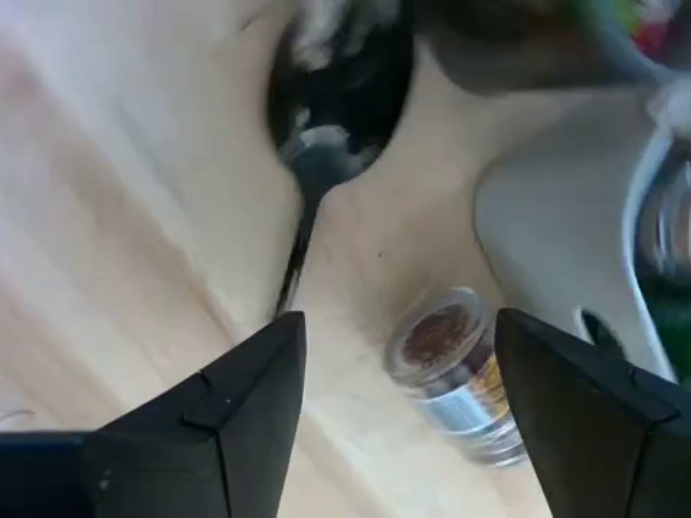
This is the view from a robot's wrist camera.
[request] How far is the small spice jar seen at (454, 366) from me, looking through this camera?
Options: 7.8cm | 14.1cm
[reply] 14.1cm
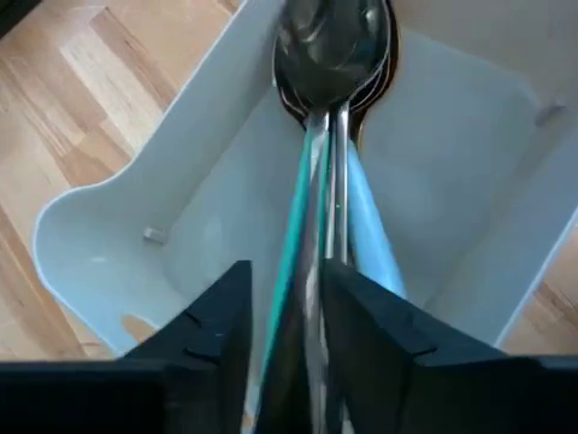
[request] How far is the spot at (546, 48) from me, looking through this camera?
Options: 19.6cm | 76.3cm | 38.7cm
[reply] 19.6cm
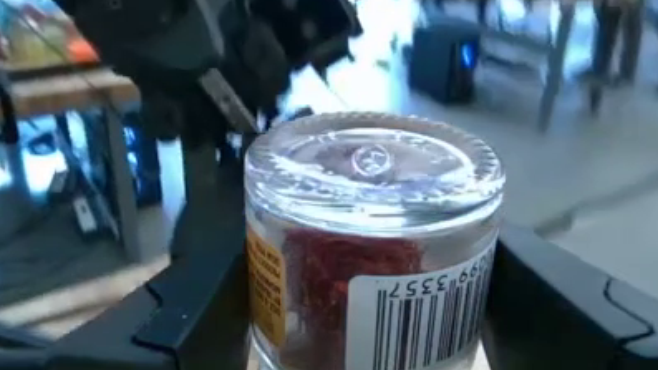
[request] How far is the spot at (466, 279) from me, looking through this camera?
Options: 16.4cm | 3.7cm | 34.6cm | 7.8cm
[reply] 7.8cm
